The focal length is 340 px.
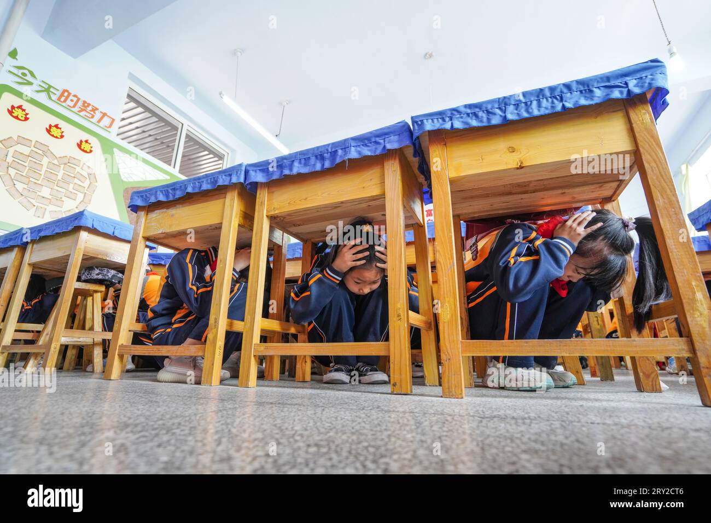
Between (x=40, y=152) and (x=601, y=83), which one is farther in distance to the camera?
(x=40, y=152)

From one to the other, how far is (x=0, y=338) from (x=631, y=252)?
275cm

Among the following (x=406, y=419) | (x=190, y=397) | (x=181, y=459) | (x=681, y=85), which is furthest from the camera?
(x=681, y=85)

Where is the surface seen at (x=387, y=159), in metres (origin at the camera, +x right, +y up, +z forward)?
(0.10, 0.31, 1.02)

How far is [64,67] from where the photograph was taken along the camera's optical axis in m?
3.48

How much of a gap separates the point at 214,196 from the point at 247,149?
5.49 meters

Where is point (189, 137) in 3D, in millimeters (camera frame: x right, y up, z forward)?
(-2554, 1915, 5258)

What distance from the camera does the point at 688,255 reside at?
2.35ft

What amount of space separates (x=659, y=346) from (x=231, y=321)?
1.13m

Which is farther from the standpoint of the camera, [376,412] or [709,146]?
[709,146]

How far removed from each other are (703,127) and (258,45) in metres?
6.41

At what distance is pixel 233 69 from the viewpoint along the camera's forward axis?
4.54 meters

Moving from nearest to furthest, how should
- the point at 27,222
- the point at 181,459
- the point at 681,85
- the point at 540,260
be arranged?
the point at 181,459
the point at 540,260
the point at 27,222
the point at 681,85

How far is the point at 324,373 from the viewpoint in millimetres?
1729

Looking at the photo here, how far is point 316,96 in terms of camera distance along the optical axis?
4.97 meters

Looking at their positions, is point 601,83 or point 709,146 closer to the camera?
point 601,83

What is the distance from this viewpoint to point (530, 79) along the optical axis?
14.9 ft

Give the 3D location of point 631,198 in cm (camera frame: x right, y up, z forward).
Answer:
(527, 120, 651)

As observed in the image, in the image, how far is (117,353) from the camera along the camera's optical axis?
4.09ft

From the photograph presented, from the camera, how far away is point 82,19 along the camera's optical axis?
3295 millimetres

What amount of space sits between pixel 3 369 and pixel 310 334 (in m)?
1.51

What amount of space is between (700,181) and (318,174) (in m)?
6.79

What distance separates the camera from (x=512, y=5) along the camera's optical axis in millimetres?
3598
